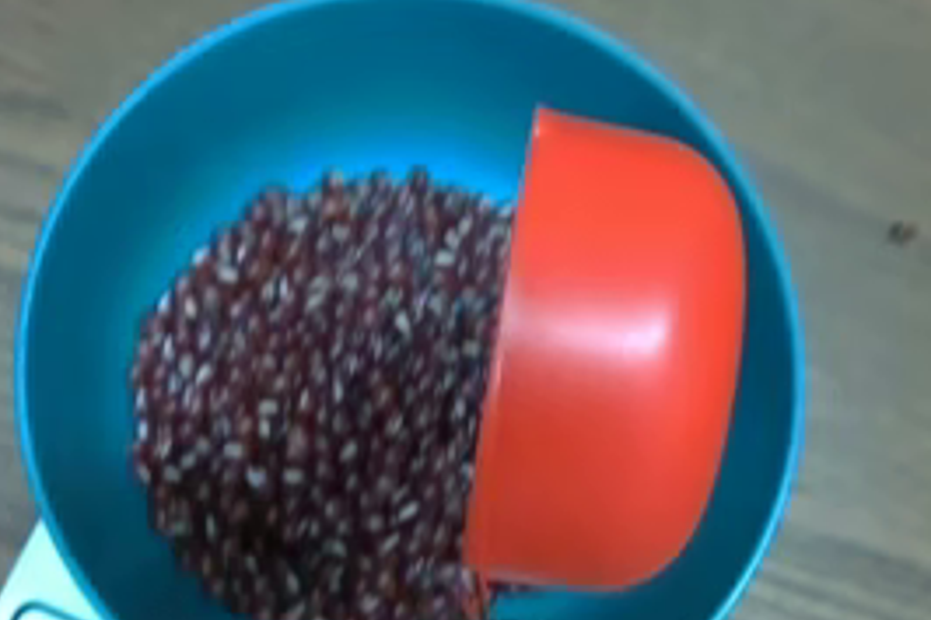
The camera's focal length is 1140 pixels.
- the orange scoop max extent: 5.6 cm.
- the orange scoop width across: 2.9 cm.
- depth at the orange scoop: 12.9 cm.
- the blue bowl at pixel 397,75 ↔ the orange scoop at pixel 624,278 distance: 17.0 cm.
